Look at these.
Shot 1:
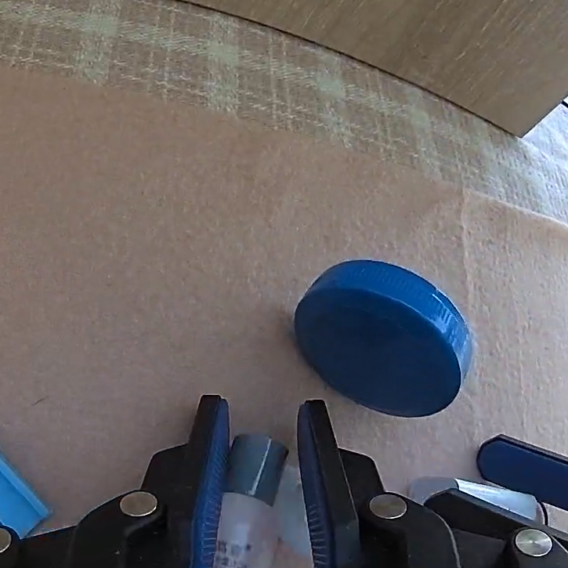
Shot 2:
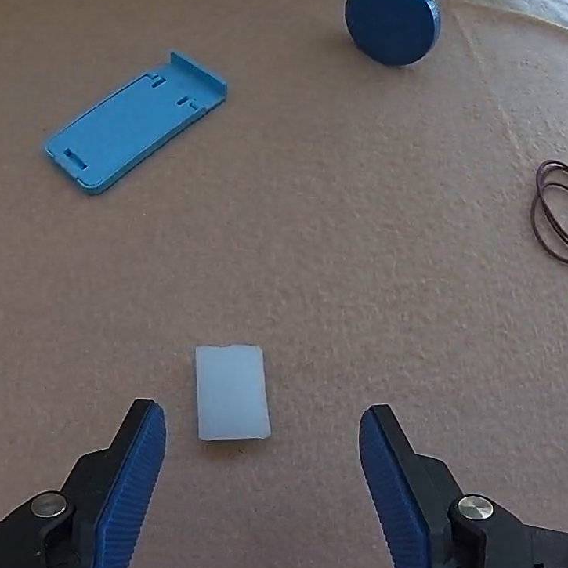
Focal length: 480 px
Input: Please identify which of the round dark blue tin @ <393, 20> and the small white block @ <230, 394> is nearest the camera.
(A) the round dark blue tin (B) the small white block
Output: (B)
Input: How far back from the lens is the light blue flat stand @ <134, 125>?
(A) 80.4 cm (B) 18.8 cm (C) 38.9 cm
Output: (B)
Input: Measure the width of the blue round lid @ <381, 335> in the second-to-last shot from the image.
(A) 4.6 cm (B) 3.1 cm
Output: (A)
